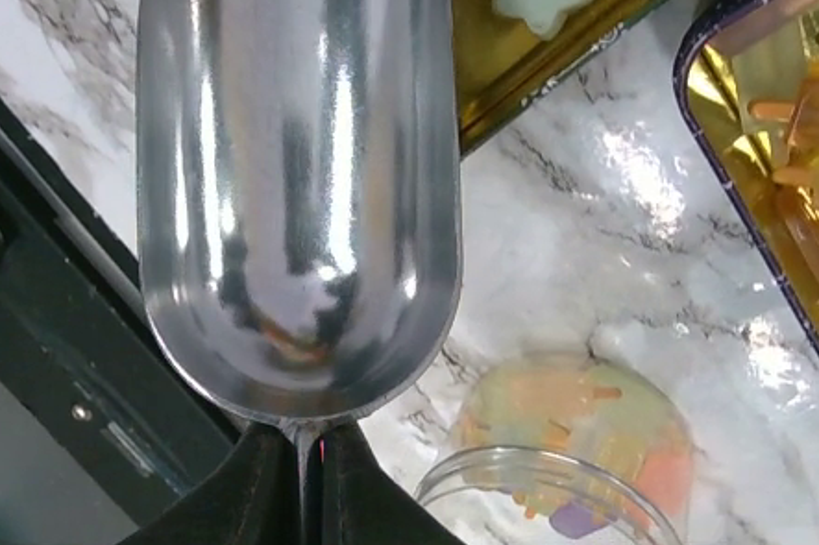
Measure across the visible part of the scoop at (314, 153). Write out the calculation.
True size ≈ 5.5 cm
Opposite edges: (137, 153), (457, 153)
Apparent size = 457 - 137 = 320 px
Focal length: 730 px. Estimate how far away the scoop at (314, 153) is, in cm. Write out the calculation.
Depth = focal length * true size / apparent size = 730 * 5.5 / 320 = 12.5 cm
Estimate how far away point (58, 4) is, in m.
0.252
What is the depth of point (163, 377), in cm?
35.0
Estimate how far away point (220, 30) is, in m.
0.119
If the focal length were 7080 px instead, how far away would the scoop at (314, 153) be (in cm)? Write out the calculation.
Depth = focal length * true size / apparent size = 7080 * 5.5 / 320 = 121.7 cm
